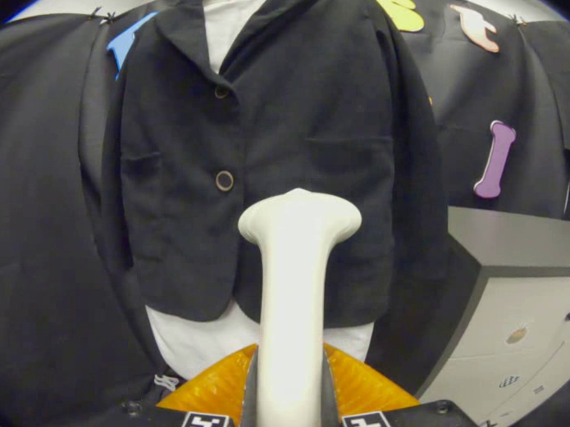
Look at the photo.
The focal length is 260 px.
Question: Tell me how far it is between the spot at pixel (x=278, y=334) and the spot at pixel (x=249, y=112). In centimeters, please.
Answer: Approximately 25.7 cm.

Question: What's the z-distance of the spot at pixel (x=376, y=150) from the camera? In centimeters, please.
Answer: Roughly 26.7 cm from the viewpoint.

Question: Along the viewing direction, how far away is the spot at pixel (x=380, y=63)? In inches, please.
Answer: Maybe 10.2 in.

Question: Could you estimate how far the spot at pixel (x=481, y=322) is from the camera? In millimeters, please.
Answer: Roughly 226 mm.

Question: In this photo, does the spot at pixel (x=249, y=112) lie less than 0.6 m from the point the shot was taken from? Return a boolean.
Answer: True

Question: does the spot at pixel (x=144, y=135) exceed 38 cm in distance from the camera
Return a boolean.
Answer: False

